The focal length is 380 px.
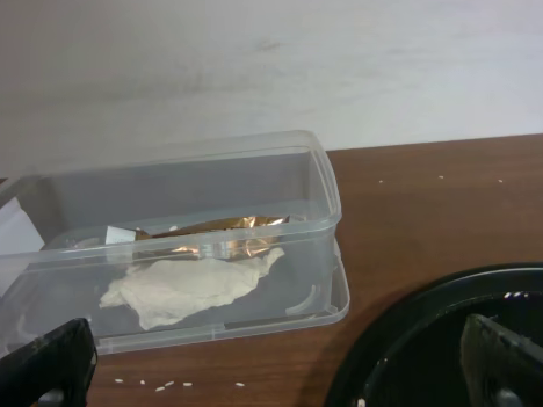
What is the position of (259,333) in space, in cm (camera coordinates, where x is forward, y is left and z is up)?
(30.9, 1.0, -10.7)

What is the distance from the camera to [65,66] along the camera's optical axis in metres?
0.569

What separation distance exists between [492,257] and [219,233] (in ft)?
0.883

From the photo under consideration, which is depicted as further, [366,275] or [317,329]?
[366,275]

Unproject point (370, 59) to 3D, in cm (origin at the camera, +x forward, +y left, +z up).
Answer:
(54.1, -14.4, 20.9)

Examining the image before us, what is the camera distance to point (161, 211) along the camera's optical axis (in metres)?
0.450

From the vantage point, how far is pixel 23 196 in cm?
39.2

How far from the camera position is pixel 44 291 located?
298mm

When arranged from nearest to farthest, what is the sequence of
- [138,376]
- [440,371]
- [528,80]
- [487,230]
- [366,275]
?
[440,371] < [138,376] < [366,275] < [487,230] < [528,80]

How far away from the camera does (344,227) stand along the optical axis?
0.428 metres

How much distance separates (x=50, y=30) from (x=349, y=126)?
1.516 feet

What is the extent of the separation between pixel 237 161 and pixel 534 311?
306 millimetres

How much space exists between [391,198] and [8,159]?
2.080 ft

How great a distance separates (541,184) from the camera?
1.496 ft

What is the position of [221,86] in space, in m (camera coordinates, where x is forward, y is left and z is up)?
(0.572, 0.076, 0.177)

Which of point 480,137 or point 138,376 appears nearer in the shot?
point 138,376

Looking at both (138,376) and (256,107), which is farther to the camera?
(256,107)

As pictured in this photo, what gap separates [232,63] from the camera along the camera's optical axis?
0.554m

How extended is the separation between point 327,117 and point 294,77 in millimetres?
81

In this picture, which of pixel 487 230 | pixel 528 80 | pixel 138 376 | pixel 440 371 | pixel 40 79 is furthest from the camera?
pixel 40 79

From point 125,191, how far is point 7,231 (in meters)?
0.119

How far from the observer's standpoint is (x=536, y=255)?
351 millimetres

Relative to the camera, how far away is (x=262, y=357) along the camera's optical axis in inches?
11.44
